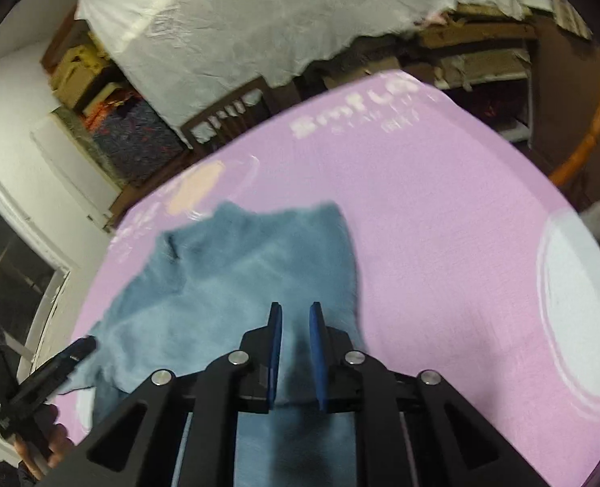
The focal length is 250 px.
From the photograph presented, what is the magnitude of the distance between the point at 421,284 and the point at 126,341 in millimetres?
303

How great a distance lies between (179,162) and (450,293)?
4.227 ft

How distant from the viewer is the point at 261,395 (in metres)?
0.064

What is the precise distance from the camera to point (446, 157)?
208 mm

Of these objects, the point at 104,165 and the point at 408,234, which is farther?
the point at 104,165

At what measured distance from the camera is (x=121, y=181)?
4.157 feet

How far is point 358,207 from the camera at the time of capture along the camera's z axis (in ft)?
0.731

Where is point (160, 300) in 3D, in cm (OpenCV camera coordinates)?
(-15.9, 6.5, 24.5)

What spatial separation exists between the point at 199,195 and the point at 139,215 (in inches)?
11.27

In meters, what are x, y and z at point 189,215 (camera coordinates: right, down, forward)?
(-0.188, -0.049, 0.392)

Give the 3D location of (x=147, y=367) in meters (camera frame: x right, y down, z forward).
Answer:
(-0.146, 0.119, 0.182)

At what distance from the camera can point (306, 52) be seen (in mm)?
750

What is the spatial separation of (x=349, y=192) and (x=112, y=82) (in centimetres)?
162.7

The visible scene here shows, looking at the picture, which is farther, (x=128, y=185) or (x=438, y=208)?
(x=128, y=185)

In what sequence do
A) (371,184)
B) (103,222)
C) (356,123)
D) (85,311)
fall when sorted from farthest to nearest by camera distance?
(103,222), (85,311), (356,123), (371,184)

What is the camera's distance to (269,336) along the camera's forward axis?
9.3 centimetres

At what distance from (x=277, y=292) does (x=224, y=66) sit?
3.213 feet

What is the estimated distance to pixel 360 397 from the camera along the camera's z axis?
62 millimetres

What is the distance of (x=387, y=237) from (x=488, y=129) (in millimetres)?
202

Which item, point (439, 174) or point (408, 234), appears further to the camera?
point (439, 174)

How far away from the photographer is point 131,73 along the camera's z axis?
69.3cm

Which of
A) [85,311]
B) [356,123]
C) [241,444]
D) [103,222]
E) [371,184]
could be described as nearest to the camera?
[241,444]

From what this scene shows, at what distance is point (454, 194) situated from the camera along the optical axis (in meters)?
0.179
